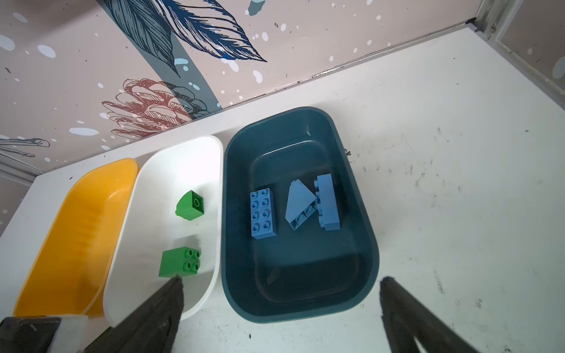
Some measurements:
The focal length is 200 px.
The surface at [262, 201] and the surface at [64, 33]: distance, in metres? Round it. Approximately 0.46 metres.
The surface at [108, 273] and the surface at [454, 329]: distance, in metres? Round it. Approximately 0.40 metres.
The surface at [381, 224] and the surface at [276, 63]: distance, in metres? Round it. Approximately 0.36 metres.
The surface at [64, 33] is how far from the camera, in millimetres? Approximately 353 millimetres.
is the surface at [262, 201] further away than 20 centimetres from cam Yes.
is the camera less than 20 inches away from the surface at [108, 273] Yes.
